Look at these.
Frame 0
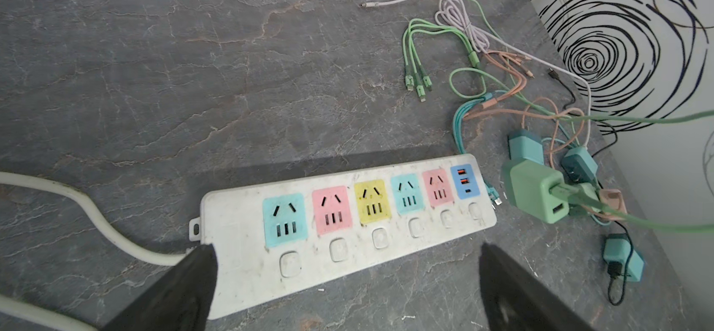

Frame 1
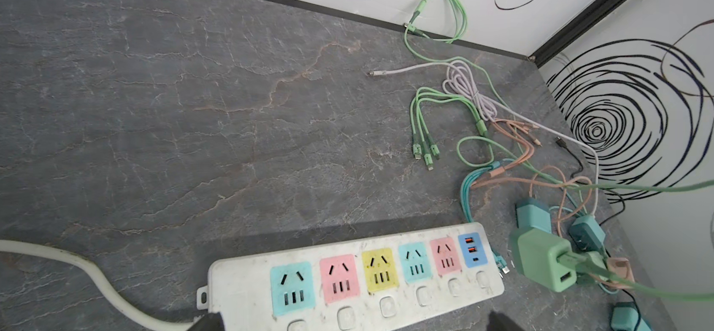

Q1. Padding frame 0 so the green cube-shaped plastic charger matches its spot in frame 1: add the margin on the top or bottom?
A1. top

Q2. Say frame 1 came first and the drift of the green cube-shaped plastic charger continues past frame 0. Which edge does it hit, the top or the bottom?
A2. the top

